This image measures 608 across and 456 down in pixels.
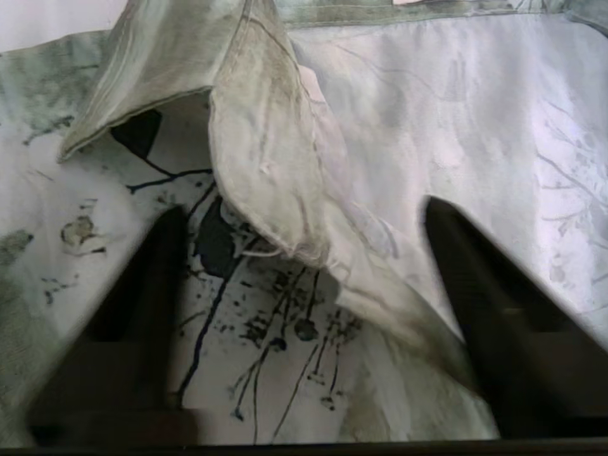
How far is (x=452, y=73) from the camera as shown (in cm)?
16.4

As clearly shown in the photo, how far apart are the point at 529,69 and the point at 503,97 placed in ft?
0.066

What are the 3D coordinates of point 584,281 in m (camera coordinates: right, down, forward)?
(0.109, 0.021, 0.169)

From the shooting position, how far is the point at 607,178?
0.183 meters

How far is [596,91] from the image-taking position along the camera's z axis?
191 mm

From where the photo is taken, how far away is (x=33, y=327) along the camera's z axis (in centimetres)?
10.5

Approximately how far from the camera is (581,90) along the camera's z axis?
0.187 metres

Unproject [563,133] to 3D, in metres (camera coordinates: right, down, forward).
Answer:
(0.105, -0.038, 0.176)

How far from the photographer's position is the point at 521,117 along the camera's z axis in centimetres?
16.9

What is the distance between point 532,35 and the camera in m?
0.178

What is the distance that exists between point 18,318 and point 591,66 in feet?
0.793

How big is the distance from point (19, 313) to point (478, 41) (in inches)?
7.31

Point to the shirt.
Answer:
[465, 126]

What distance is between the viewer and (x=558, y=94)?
0.180 m
